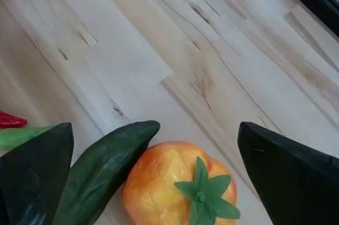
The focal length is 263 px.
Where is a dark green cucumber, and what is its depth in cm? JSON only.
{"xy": [104, 169], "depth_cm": 19.9}
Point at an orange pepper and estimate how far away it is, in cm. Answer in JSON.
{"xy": [181, 185], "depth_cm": 16.5}
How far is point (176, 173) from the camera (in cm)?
17.2
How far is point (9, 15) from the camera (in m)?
0.261
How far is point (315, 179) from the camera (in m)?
0.067
